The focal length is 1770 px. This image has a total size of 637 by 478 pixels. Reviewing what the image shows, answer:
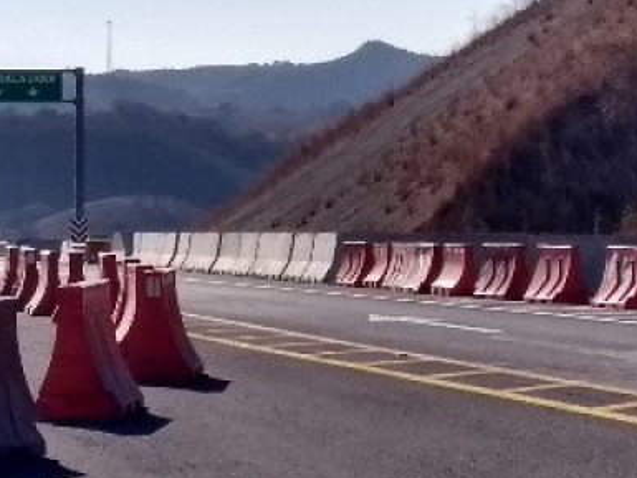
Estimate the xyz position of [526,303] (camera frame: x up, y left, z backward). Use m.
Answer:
(-1.06, -3.42, -29.08)

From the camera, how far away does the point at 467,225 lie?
52.0 metres

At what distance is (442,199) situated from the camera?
177ft

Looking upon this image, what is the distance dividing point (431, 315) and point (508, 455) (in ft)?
49.2

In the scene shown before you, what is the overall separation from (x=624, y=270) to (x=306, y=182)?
135 ft

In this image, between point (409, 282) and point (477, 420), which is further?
point (409, 282)

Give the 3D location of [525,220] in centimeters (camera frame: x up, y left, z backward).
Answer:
(52, -597, -5124)

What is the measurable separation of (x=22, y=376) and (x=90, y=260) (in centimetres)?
1634

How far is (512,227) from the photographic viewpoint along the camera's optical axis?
2023 inches

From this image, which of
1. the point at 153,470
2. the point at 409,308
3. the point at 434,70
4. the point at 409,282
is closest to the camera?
the point at 153,470

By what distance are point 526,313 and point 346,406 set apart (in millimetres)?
12462

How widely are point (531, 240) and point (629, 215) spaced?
509 inches

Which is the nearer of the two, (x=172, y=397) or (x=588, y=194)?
(x=172, y=397)

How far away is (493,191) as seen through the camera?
52.4 m

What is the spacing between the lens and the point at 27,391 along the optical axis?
11.4m

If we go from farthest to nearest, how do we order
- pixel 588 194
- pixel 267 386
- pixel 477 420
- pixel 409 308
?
pixel 588 194 > pixel 409 308 > pixel 267 386 > pixel 477 420

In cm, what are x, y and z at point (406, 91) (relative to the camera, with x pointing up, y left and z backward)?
(623, -371, -7515)

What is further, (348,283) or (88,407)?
(348,283)

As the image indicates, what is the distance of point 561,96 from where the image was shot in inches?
2140

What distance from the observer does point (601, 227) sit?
49.4m

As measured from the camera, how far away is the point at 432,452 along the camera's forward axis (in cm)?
1105

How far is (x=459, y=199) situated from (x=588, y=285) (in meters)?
22.0

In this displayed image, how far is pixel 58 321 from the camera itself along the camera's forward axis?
1282 centimetres
